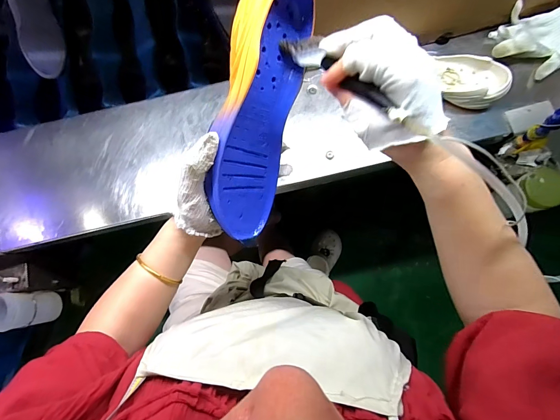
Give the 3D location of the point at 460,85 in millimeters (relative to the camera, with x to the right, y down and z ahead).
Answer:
(329, -229, 606)

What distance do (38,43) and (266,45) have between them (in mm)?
626

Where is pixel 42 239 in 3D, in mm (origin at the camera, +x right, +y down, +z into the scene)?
(-465, 59, 590)

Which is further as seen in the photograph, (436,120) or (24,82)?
(24,82)

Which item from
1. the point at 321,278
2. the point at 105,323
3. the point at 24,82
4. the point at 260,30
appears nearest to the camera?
the point at 260,30

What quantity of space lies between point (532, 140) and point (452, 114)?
0.135 m

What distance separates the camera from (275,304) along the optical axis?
14.54 inches

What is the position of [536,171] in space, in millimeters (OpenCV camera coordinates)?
(488, -73, 633)

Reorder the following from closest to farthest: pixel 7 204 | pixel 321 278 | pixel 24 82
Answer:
1. pixel 321 278
2. pixel 7 204
3. pixel 24 82

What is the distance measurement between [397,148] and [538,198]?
0.501 metres

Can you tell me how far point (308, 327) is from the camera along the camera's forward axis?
289 mm

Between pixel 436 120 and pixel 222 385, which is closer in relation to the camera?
pixel 222 385

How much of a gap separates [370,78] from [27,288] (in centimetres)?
74.0

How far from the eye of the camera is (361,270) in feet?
4.310

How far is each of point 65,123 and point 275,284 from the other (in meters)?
0.532

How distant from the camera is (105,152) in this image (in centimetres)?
59.8

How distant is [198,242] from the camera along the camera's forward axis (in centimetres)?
38.1

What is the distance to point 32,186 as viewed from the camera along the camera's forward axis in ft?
1.950

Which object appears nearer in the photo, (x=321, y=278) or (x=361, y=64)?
(x=361, y=64)

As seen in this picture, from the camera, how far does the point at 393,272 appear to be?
1265 millimetres

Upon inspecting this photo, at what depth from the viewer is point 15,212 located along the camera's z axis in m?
0.588

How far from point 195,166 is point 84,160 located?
42.8 cm

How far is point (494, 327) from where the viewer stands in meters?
0.267
